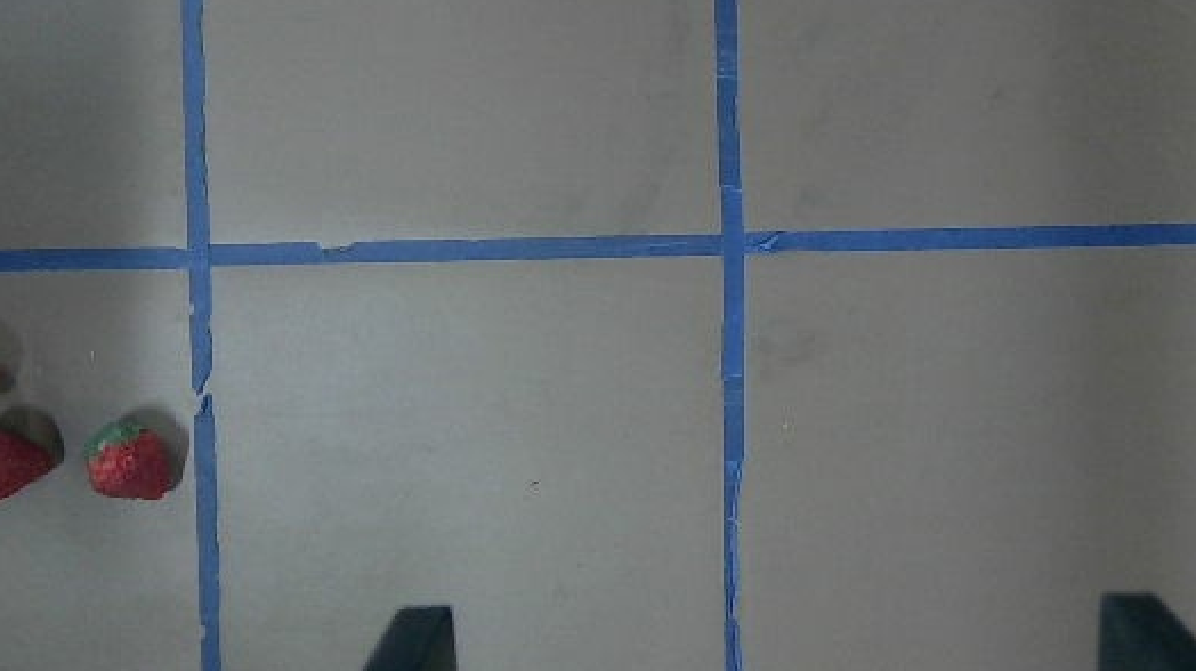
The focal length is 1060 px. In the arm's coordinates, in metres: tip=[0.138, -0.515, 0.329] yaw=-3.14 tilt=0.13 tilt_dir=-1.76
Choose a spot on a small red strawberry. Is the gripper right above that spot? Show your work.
Small red strawberry: at (126, 457)
Spot straight below the gripper: (707, 388)
Error right in the picture: about -0.256 m
Error up in the picture: about -0.023 m
Picture right, in the arm's axes = (cos(yaw), sin(yaw)) = (cos(-3.14), sin(-3.14)) = (-1.000, -0.002)
Picture up, in the arm's axes = (-sin(yaw), cos(yaw)) = (0.002, -1.000)
Move = error right * picture right + error up * picture up = -0.256 * (-1.000, -0.002) + (-0.023) * (0.002, -1.000) = (0.256, 0.024) m
New position = tip + move = (0.138, -0.515) + (0.256, 0.024) = (0.394, -0.491) m
Distance to move = sqrt(0.256^2 + 0.024^2) = 0.257 m
Lined up (within 0.02 m)? 0.257 >= 0.02, so no
